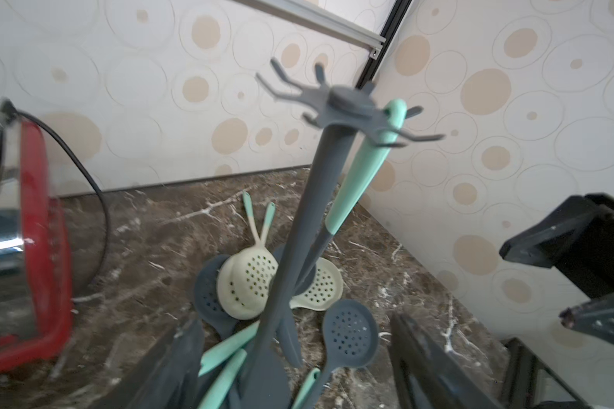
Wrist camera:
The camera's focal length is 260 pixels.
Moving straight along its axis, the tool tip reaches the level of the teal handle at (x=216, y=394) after 11.6 centimeters.
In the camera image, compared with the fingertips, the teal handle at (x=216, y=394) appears lower.
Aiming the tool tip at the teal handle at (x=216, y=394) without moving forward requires 9.9 centimeters left and 29.1 centimeters down.
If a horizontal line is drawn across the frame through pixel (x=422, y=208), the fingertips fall below it.
